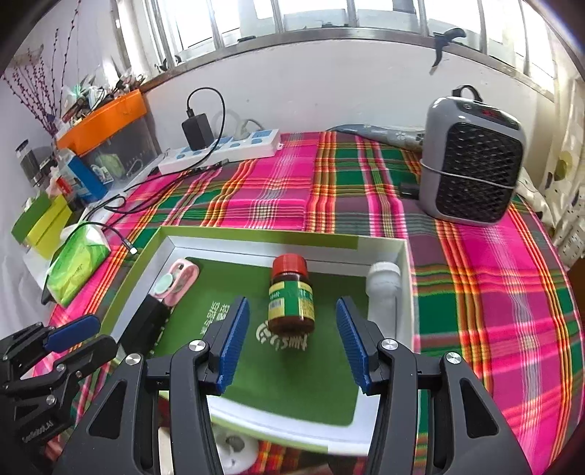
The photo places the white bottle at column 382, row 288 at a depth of 5.9 in.
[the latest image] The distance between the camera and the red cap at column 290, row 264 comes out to 6.4 in.
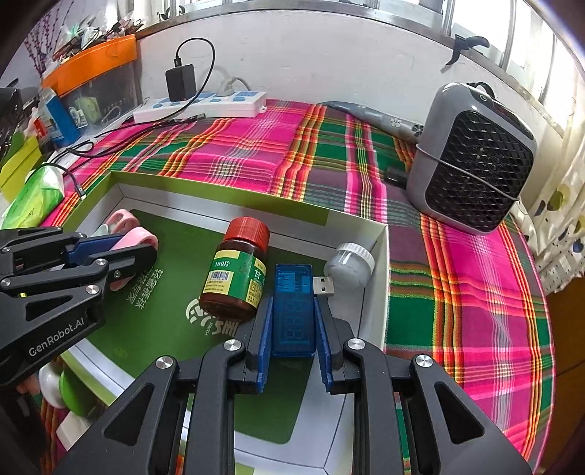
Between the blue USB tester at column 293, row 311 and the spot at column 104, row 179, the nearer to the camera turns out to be the blue USB tester at column 293, row 311.
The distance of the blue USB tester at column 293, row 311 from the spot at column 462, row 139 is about 6.8 in.
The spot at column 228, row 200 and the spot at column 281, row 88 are 13.6 in apart.
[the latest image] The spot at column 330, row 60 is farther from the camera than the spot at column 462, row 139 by 6.9 in.
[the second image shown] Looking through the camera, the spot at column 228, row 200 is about 5.9 in away.
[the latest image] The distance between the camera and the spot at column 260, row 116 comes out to 12.1 in.
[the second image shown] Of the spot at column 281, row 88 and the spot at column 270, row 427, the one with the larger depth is the spot at column 281, row 88.
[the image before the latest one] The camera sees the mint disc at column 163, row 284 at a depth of 7.0 in.
